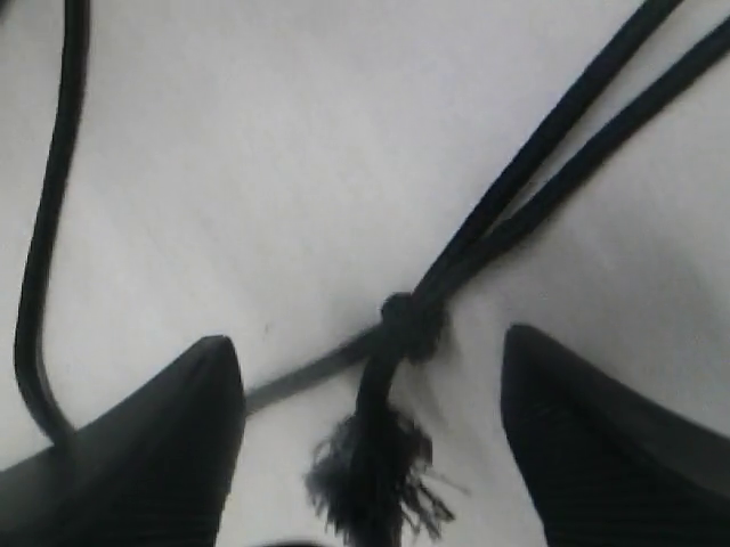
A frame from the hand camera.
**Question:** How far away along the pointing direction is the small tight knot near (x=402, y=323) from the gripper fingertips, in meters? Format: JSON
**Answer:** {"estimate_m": 0.043}

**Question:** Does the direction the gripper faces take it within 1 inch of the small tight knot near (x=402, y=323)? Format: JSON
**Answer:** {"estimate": true}

